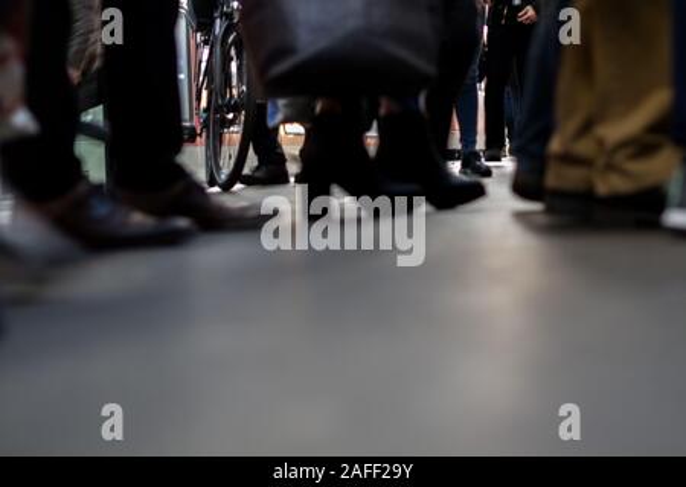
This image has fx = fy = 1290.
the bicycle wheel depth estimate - 4.60 m
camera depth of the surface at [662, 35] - 2.98 m
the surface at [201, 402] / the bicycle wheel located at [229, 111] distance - 2.49 m
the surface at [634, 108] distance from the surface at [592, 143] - 0.14 m
